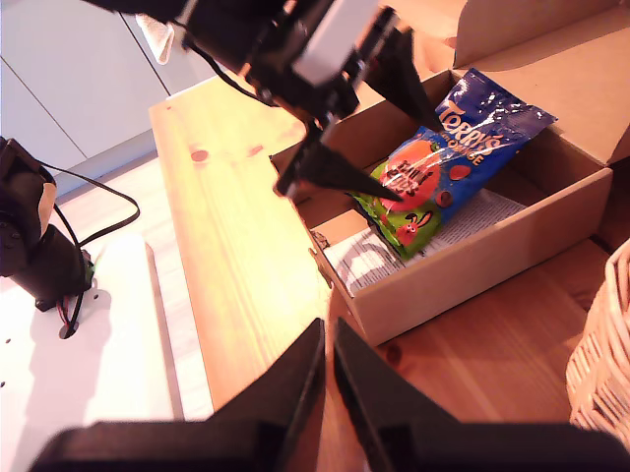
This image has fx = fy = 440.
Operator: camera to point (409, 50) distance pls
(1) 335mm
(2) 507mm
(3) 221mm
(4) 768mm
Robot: 1
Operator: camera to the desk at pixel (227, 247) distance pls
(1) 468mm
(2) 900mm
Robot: 1
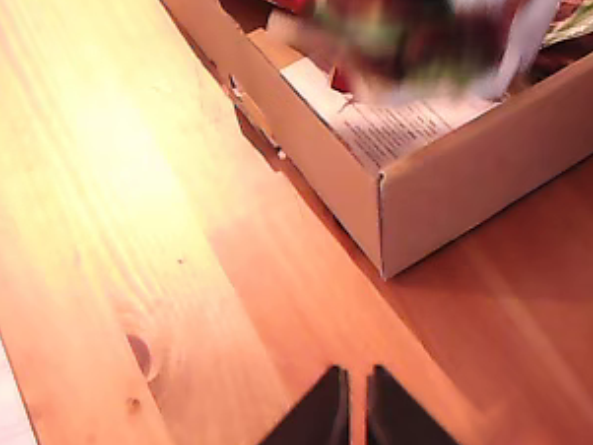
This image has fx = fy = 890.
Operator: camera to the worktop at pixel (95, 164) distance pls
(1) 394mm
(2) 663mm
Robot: 1
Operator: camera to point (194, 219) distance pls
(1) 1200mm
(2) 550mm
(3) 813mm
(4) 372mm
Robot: 4
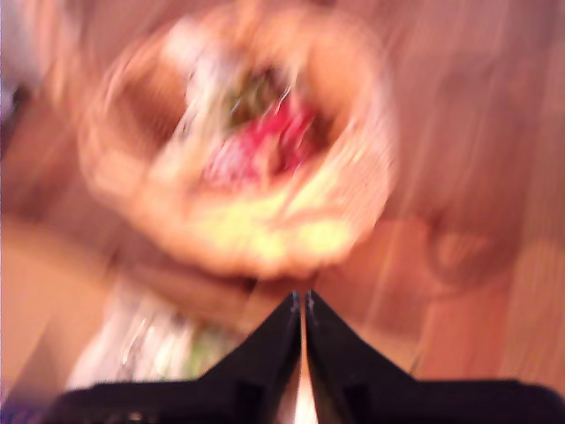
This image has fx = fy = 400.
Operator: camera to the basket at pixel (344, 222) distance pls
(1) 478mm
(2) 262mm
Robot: 2
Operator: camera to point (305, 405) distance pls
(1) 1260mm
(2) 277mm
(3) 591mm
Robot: 2
